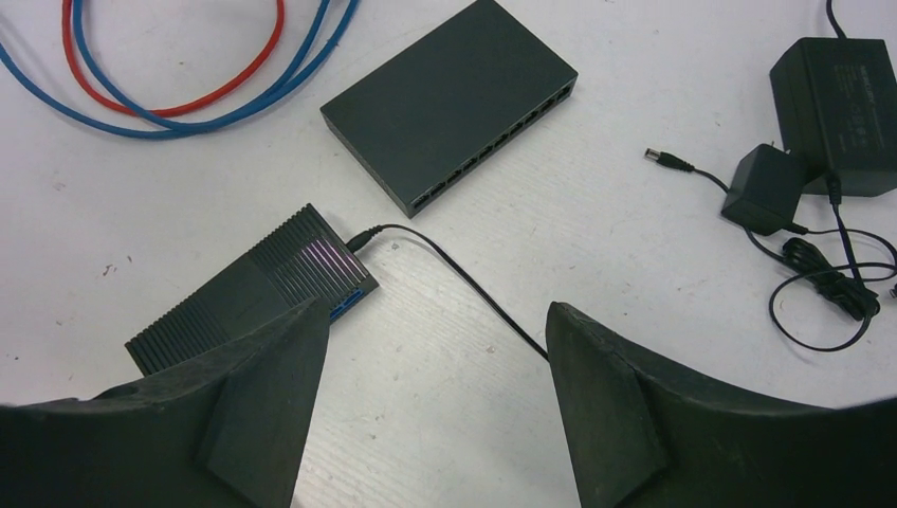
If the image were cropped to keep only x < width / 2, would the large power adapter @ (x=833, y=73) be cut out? yes
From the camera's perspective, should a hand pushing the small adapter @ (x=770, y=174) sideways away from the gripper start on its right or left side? left
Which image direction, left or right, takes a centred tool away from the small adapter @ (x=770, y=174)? left
